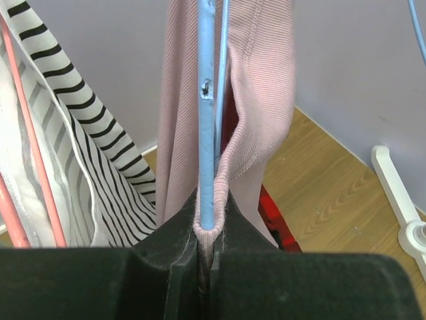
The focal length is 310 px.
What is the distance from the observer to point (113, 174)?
34.0cm

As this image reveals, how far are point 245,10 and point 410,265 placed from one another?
50.9 centimetres

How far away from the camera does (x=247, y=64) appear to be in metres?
0.158

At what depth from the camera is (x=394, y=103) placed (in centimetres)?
52.3

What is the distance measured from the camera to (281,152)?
1.980 feet

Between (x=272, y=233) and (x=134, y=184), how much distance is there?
22.8 centimetres

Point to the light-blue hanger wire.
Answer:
(207, 80)

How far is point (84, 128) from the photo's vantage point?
1.032 feet

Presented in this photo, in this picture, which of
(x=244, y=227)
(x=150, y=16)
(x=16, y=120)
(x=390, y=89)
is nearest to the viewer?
(x=244, y=227)

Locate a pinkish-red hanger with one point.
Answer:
[25, 117]

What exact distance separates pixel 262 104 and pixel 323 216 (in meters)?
0.423

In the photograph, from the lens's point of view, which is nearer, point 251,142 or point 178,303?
point 178,303

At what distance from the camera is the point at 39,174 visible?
0.722 feet

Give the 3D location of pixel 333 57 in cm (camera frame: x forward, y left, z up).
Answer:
(57.5, -22.8, 19.3)

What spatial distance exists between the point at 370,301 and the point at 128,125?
535mm

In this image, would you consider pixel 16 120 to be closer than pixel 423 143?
Yes

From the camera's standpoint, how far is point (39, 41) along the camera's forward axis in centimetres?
25.3

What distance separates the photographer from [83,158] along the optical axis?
29.1cm

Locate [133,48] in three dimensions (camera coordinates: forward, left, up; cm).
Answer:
(44.0, 11.1, 15.7)
